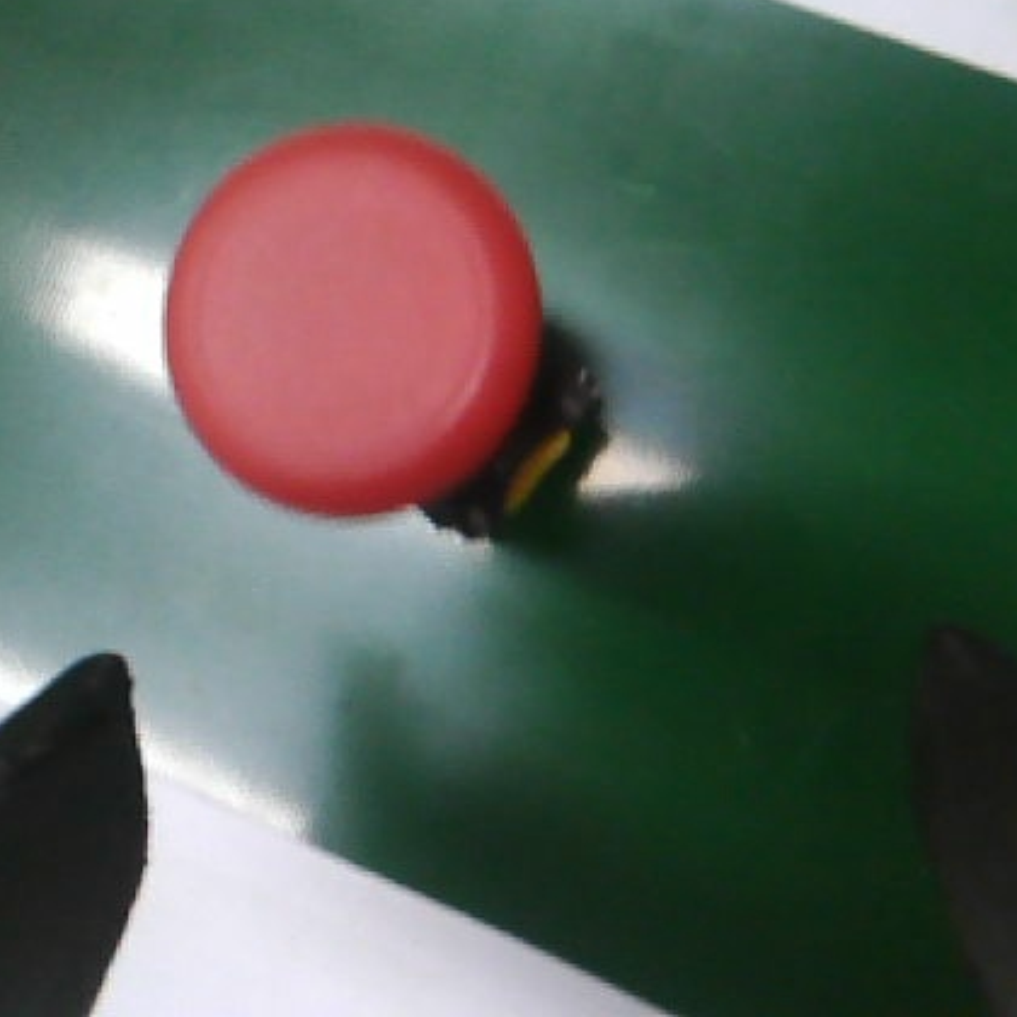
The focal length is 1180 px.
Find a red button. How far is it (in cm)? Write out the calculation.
Position in the image: (359, 320)
Opposite edges: (354, 124), (354, 514)
Size in the image = 514 − 124 = 390 px
Actual size ≈ 4.0 cm
Depth = focal length × actual size ÷ size in the image = 1180 × 4.0 ÷ 390 = 12.1 cm
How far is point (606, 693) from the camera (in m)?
0.18
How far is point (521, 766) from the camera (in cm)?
18.5
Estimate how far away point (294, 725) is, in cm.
18.9
